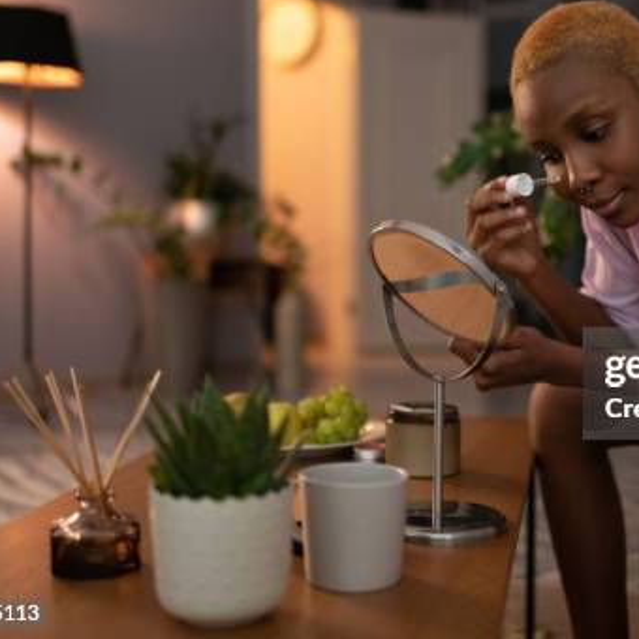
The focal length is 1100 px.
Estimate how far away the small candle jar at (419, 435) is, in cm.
140.3
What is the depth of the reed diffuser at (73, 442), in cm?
97.6
